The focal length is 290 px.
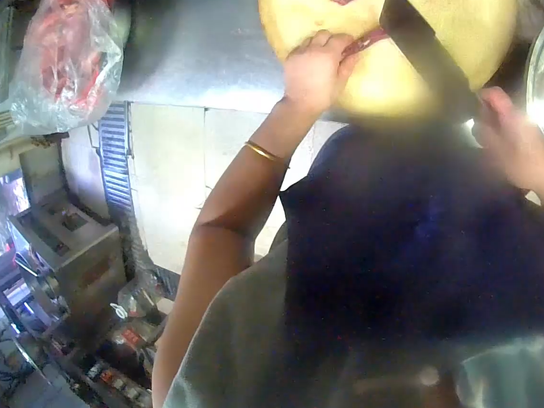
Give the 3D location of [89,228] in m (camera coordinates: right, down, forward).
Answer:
(-1.304, 0.201, 1.787)

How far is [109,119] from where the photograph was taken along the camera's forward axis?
1768 millimetres

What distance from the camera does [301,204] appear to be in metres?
0.31

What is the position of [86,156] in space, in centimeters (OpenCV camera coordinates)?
(-139.2, -29.9, 184.0)

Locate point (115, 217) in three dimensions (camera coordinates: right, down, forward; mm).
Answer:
(-1124, 120, 1889)

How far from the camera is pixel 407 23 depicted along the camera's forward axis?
10.98 inches

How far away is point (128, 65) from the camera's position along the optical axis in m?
0.64

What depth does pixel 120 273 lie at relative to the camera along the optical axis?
1.92 meters

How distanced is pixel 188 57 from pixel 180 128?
1015 mm

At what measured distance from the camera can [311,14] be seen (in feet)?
1.24

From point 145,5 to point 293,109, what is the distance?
1.851ft

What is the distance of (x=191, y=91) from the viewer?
573 mm

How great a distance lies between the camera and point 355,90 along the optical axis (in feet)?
1.29

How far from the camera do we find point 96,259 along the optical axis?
174.9 cm
